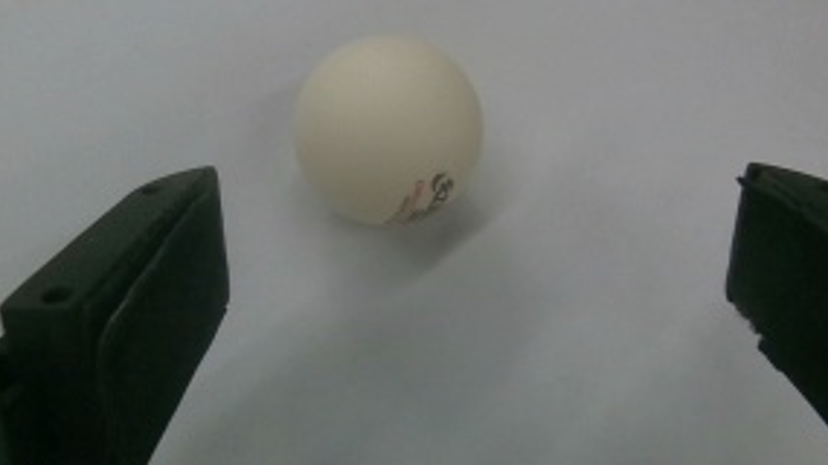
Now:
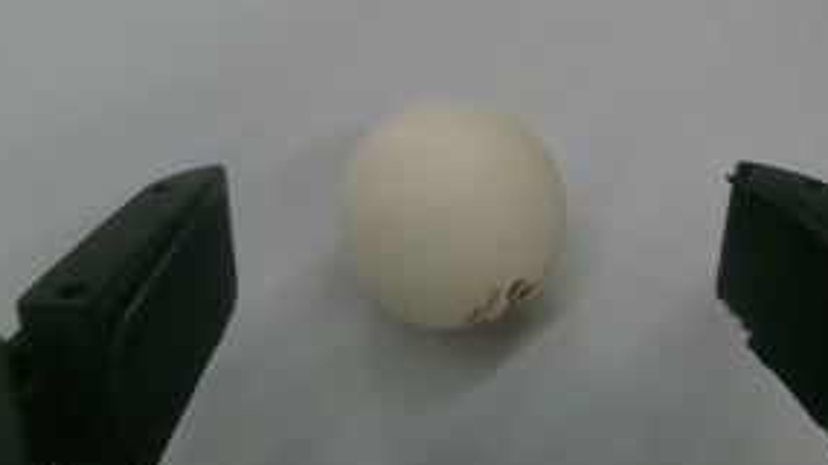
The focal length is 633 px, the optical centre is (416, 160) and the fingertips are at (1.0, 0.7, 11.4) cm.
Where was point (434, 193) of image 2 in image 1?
[369, 105]
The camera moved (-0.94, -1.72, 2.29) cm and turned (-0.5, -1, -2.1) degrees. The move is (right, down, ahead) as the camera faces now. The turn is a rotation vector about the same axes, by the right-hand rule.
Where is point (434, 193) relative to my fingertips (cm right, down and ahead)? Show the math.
Same point in image 1: (369, 105)
Lens distortion: small
Corrected for the turn = (369, 105) rotated by (0.5, 1, 2.1) degrees = (382, 98)
Shift in y = 98 − 193 = -95 px
Pixels from centre = 98 − 160 = -62 px
Depth = (focal length × move down − pixels from centre × move ahead) / shift = (633 × (-1.72) − (-62) × 2.29) / (-95) = (-1088.76 − (-141.98)) / (-95) = -946.78 / (-95) = 10.0 cm
Right of the camera = (x − centre x) × depth / focal length = (434 − 416) × 10.0 / 633 = 0.3 cm
Down from the camera = (y − centre y) × depth / focal length = (193 − 160) × 10.0 / 633 = 0.5 cm
Offset = (right, down, depth) − fingertips = (0.3, 0.5, 10.0) − (1.0, 0.7, 11.4) = (-0.7, -0.2, -1.4) cm
Would the fingertips close on that exact spot? yes
